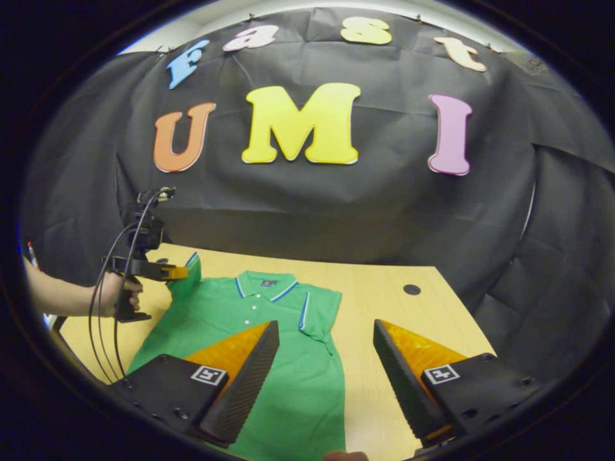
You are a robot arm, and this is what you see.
> So how far is the surface at (175, 301) from the surface at (321, 162)?
[1] 284 millimetres [2] 1177 millimetres [3] 578 millimetres [4] 139 millimetres
[3] 578 millimetres
> Measure how far the surface at (234, 117) and the surface at (359, 130) are from each other.
[1] 225 millimetres [2] 687 millimetres [3] 394 millimetres
[3] 394 millimetres
> So how far is the surface at (387, 126) from the surface at (243, 260)?
[1] 303 millimetres [2] 653 millimetres
[2] 653 millimetres
> Which is further into the scene, the surface at (175, 301) or the surface at (243, 260)?
[1] the surface at (175, 301) [2] the surface at (243, 260)
[2] the surface at (243, 260)
